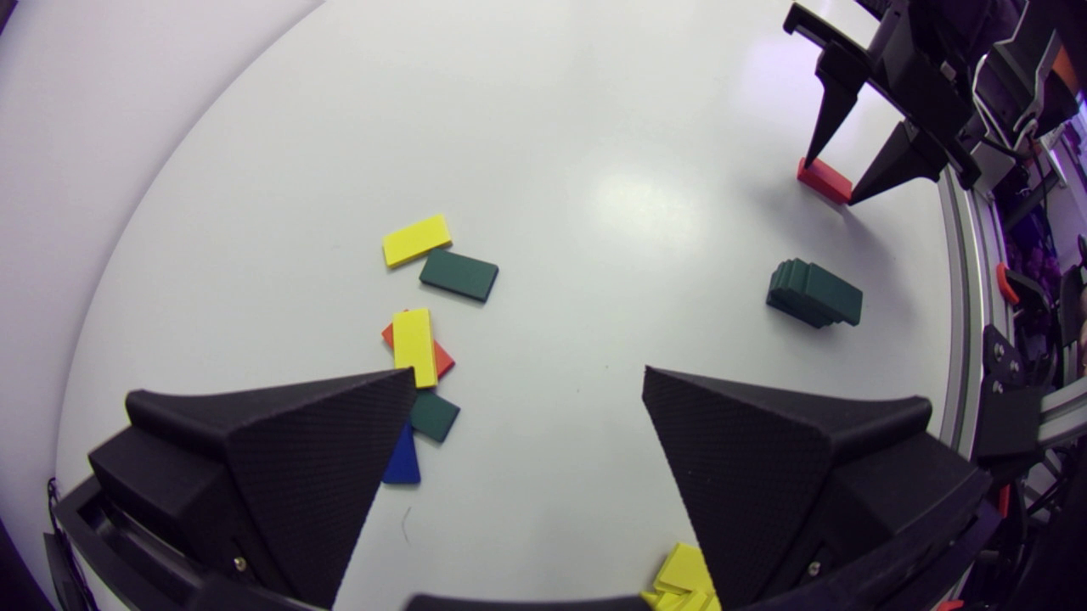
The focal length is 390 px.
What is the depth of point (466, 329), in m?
0.205
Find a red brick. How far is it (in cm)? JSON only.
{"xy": [823, 181], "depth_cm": 20.8}
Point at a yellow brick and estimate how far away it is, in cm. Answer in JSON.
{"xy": [416, 238], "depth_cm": 22.5}
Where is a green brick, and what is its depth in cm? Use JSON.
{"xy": [459, 275], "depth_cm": 21.3}
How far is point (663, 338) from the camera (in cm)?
19.2
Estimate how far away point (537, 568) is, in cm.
15.0
